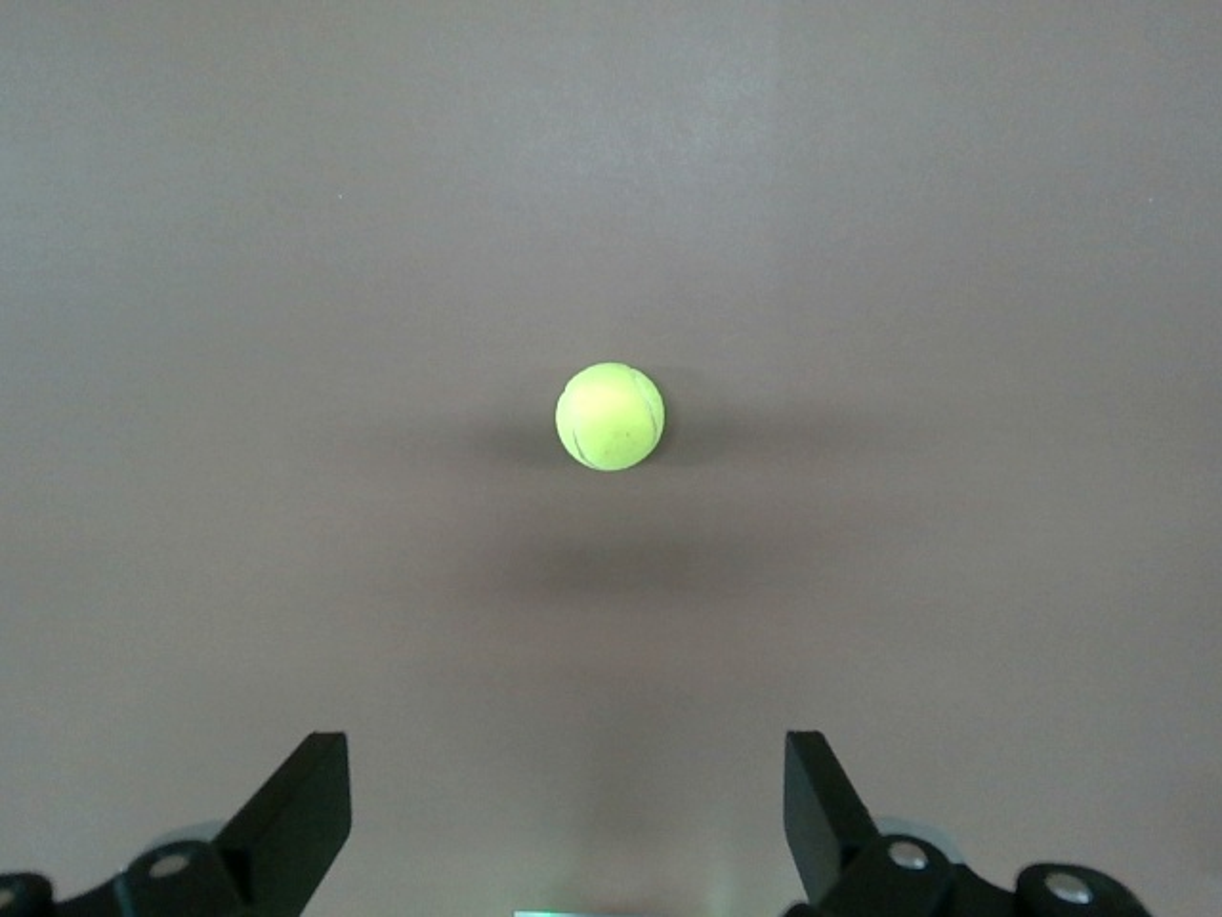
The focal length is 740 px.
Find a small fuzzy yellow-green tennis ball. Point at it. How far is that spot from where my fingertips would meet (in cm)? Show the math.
Where the fingertips would meet: pixel (570, 746), depth ≈ 16.4 cm
Small fuzzy yellow-green tennis ball: pixel (608, 409), depth ≈ 43.8 cm
Ahead = object depth - fingertip depth = 43.8 - 16.4 = 27.4 cm
Right of the fingertips ≈ 0.5 cm
Down from the fingertips ≈ -9.6 cm
Total distance = √(ahead² + right² + down²) = √(27.4² + 0.5² + (-9.6)²) = 29.0 cm
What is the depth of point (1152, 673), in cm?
51.3
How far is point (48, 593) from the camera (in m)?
0.55
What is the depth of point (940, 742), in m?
0.54
